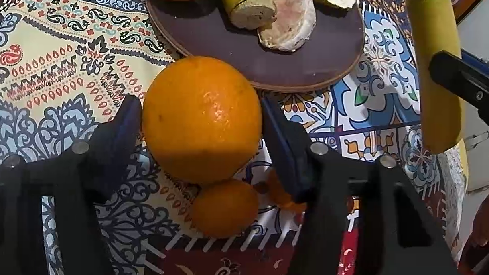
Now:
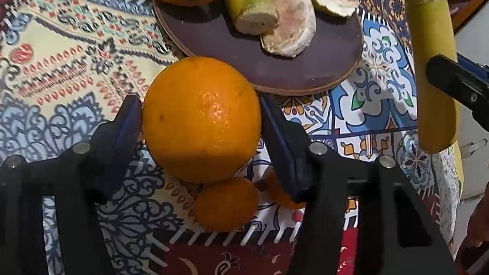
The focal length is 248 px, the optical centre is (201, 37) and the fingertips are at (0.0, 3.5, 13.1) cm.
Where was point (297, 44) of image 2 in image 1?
[296, 38]
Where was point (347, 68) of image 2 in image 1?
[349, 62]
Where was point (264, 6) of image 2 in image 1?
out of view
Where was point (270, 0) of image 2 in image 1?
out of view
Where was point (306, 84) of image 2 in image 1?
[306, 80]
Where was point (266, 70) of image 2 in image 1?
[264, 66]
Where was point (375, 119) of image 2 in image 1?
[379, 114]
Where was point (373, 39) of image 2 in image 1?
[375, 31]
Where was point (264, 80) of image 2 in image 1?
[262, 77]
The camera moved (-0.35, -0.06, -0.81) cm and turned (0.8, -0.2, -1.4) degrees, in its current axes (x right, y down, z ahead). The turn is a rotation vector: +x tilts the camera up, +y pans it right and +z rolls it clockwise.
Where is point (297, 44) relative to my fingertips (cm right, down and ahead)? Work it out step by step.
Match in image 1: (296, 38)
Lens distortion: small
With the camera's turn undone = (296, 38) rotated by (-0.8, 0.2, 1.4) degrees = (297, 44)
Disparity in x = 297 - 297 = 0 px, too small to triangulate
Depth ≈ 17.7 cm
Right of the camera ≈ 7.2 cm
Down from the camera ≈ 0.5 cm
Offset = (right, down, depth) - fingertips = (7.2, 0.5, 17.7) - (0.0, 3.5, 13.1) = (7.2, -3.0, 4.6) cm
If I closed now, would that point be between the fingertips? no
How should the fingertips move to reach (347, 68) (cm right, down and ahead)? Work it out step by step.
Match in image 1: (349, 62)
Lens distortion: too large to triangulate
Depth ≈ 17.0 cm
Right of the camera ≈ 11.6 cm
Down from the camera ≈ 2.4 cm
Offset = (right, down, depth) - fingertips = (11.6, 2.4, 17.0) - (0.0, 3.5, 13.1) = (11.6, -1.1, 3.9) cm
If I closed now, would that point be between the fingertips? no
